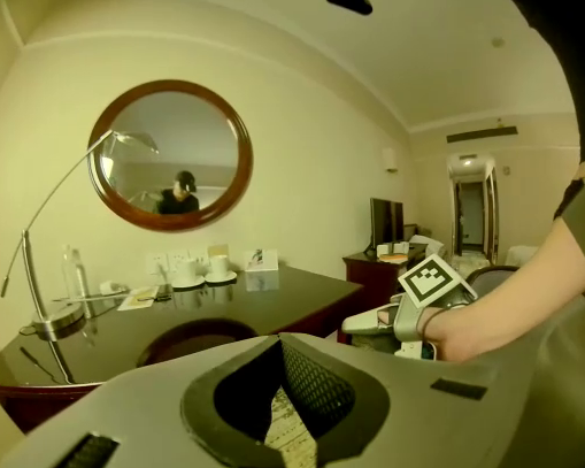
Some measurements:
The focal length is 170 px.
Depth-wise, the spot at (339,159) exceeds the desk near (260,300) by 0.894 m.
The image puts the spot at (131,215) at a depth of 0.556 m.
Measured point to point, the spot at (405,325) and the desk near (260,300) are 0.413 m apart.
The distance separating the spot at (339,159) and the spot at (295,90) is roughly 0.646 m.
